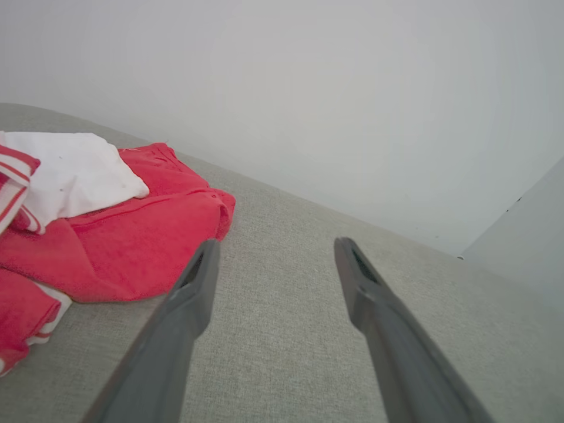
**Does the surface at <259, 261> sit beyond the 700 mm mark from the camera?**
No.

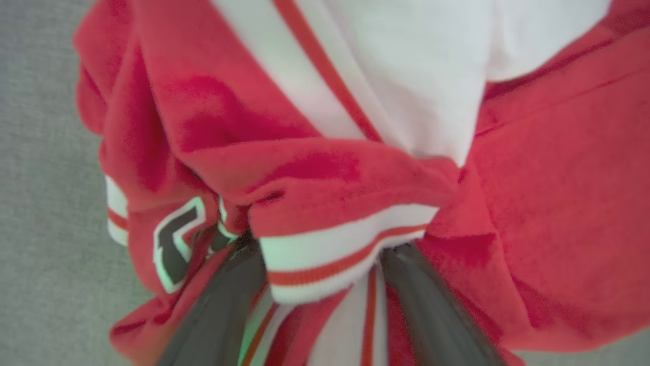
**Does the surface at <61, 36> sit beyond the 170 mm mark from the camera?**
No.

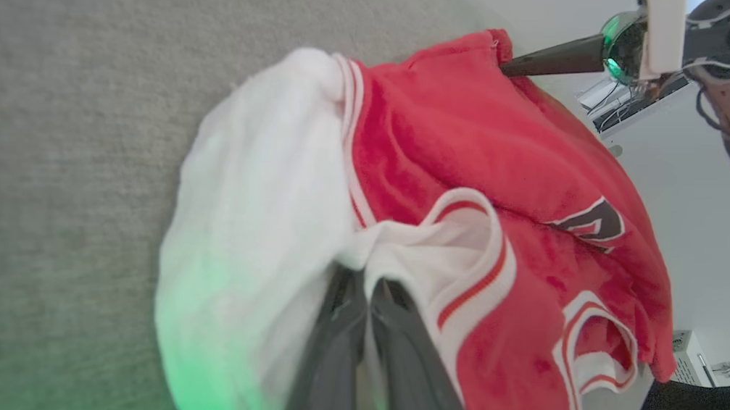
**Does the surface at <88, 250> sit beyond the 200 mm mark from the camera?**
No.

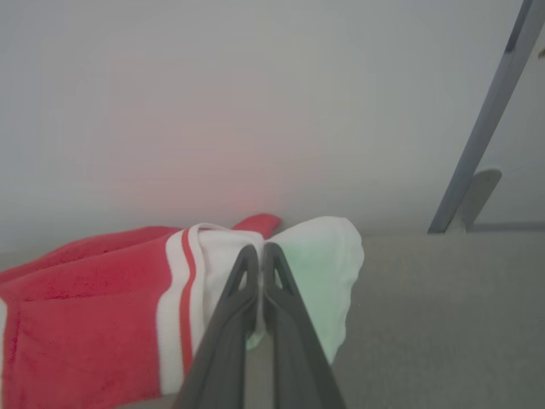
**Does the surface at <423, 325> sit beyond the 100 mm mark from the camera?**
Yes.

